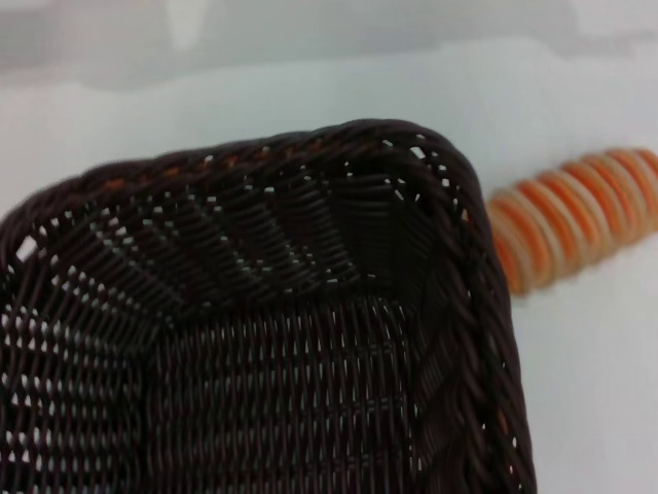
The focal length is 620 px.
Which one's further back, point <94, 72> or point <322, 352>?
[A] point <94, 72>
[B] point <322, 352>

A

